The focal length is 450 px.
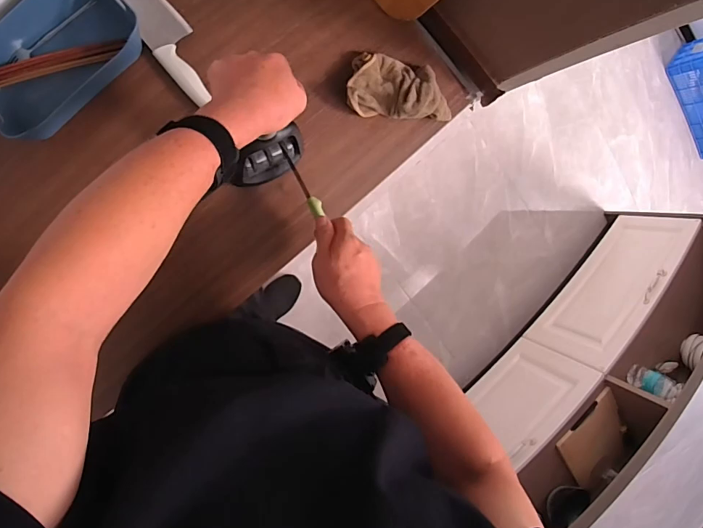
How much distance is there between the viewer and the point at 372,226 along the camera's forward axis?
1.46 m

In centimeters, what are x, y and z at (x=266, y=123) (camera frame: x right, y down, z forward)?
(-7.4, -12.7, 38.3)

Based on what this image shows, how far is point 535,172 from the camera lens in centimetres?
164.7

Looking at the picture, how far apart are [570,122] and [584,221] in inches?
16.26

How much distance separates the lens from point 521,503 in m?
0.35

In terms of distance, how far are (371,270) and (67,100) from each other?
45.0 centimetres

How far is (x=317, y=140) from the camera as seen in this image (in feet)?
2.08

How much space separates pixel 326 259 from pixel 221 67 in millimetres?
247

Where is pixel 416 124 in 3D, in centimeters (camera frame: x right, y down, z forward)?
(10.7, -21.5, 67.3)

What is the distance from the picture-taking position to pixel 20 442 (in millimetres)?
158

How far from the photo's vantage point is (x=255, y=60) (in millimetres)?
400

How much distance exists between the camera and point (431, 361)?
0.48 meters

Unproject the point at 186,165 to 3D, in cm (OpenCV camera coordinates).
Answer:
(-12.0, -7.2, 30.7)

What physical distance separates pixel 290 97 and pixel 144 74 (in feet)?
0.99

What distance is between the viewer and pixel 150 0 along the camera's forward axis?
534mm

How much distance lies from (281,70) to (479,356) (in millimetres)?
1464

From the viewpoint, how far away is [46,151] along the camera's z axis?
1.701 feet

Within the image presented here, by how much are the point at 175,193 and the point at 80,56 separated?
0.41m

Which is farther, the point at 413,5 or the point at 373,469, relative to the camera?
the point at 413,5
